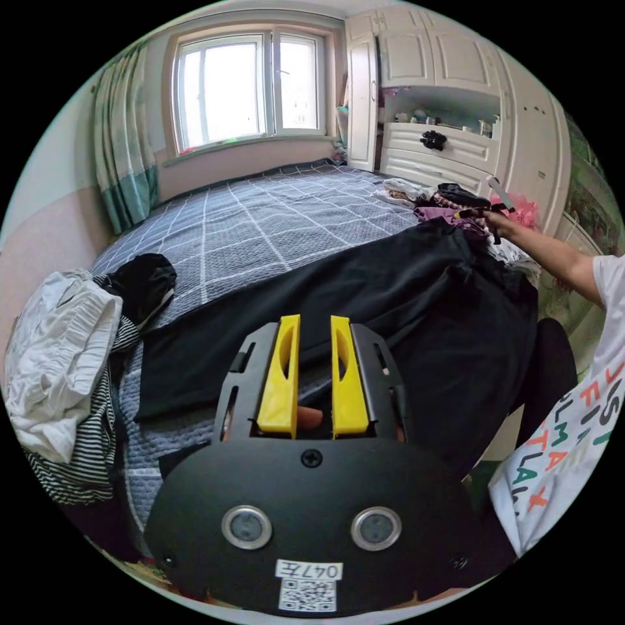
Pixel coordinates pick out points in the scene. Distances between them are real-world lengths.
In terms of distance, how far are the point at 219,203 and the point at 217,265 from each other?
766 mm

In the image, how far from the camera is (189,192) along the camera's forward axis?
1.222m

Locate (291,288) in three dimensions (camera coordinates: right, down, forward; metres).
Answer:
(-0.041, -0.053, 0.327)

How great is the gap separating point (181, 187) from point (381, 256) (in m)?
1.902

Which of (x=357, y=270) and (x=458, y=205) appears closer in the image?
(x=357, y=270)

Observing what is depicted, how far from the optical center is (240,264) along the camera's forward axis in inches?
16.01

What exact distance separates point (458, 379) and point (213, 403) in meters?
0.332

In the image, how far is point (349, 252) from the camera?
0.416m

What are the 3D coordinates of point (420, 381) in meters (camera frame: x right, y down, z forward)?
(0.142, 0.085, 0.211)

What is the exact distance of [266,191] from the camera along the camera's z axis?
950mm

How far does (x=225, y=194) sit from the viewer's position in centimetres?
103.6

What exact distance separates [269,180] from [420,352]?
1.698m

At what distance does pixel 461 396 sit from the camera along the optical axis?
0.617 feet

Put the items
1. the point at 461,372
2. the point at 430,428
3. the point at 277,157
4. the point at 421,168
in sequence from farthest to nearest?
the point at 277,157, the point at 421,168, the point at 461,372, the point at 430,428

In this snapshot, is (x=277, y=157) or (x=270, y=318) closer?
(x=270, y=318)

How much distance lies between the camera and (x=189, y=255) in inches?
17.44

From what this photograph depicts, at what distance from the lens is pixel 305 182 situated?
3.720 feet

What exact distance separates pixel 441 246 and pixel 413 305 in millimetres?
339

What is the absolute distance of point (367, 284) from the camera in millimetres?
347

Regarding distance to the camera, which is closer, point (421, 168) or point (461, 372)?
point (461, 372)

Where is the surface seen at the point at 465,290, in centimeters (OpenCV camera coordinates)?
(32.0, -5.8, 30.8)

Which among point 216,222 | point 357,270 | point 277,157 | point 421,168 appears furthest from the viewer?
point 277,157

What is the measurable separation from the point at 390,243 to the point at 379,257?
3.61 inches
